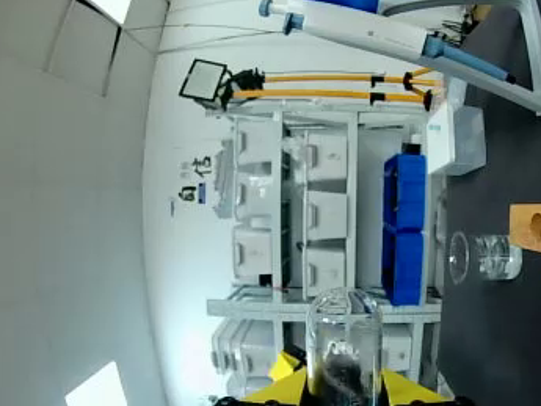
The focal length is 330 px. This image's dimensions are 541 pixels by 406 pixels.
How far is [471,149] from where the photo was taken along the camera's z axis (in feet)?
1.443

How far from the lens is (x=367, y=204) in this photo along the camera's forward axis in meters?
2.293

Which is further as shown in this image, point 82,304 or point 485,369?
point 82,304

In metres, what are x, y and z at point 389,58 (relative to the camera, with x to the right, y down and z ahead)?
(0.837, -1.132, 2.245)

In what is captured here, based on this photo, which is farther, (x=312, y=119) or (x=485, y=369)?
(x=312, y=119)

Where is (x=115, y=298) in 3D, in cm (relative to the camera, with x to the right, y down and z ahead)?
(-122.1, 66.2, 226.4)

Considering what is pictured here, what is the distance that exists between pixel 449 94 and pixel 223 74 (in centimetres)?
143.9

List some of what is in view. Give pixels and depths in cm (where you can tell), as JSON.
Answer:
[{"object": "glass beaker", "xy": [485, 257]}, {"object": "test tube", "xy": [345, 405], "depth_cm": 9.3}]

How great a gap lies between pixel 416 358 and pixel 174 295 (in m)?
1.925

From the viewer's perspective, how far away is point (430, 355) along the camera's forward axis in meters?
1.871

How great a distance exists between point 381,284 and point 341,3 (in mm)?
2267

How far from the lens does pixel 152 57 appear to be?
2.656 metres

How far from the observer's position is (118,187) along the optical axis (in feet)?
7.777

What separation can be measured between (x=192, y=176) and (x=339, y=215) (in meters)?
1.334

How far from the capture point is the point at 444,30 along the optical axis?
2097 mm

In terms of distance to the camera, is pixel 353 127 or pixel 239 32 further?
pixel 239 32

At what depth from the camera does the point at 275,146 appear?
1858 millimetres

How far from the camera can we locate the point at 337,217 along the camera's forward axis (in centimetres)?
173.3
